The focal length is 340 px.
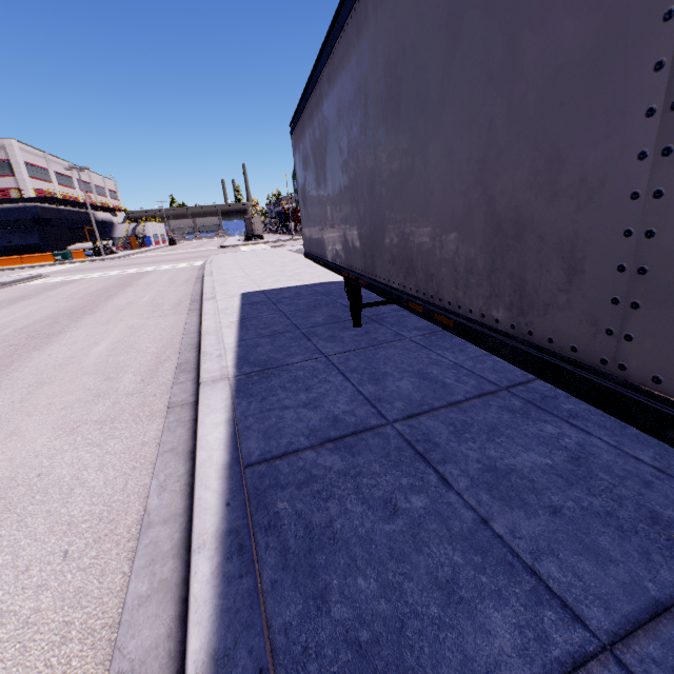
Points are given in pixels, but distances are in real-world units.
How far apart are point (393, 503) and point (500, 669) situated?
87 centimetres

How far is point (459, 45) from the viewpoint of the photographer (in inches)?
71.7

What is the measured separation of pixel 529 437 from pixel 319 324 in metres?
3.86

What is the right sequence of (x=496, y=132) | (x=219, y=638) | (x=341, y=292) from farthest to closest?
(x=341, y=292), (x=496, y=132), (x=219, y=638)

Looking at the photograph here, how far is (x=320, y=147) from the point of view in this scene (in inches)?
201

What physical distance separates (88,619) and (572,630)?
2.41m

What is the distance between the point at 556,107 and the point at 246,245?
42.9 m

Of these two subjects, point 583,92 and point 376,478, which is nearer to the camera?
point 583,92

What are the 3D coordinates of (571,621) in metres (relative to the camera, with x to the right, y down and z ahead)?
(0.99, 1.20, 1.42)

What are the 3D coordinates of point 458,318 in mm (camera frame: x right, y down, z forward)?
(806, -122, 2232)

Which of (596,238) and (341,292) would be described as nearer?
(596,238)

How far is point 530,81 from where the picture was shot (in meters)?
1.44

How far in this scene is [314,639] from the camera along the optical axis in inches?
56.8

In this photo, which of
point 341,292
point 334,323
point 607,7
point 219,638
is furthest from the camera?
point 341,292

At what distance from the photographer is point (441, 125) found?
209cm

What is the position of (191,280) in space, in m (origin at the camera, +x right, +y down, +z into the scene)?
(-6.47, -2.50, 14.95)

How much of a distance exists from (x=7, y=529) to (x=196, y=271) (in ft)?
57.8

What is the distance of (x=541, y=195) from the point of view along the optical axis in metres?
1.47

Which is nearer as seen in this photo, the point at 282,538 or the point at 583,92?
the point at 583,92

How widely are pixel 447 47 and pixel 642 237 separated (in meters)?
1.59

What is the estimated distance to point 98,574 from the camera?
2.10 metres

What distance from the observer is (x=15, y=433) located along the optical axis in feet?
12.5

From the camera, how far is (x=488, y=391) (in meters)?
3.26
